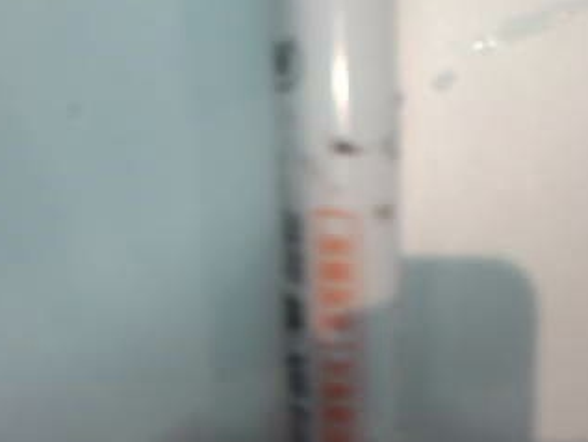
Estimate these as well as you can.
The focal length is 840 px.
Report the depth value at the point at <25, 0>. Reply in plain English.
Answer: In camera coordinates, the point at <25, 0> has a depth of 11.2 centimeters.
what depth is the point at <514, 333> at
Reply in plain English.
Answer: Measured from the camera, the point at <514, 333> is 12.2 centimeters away.
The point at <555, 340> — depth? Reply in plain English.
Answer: In this image, the depth of the point at <555, 340> is roughly 12.2 centimeters.
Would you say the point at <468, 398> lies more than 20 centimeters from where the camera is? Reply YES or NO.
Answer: NO
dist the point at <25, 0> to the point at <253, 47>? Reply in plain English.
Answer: The straight-line distance between the point at <25, 0> and the point at <253, 47> is 3.1 centimeters.
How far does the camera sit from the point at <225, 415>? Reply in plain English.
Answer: The point at <225, 415> is at a depth of 12.7 centimeters.
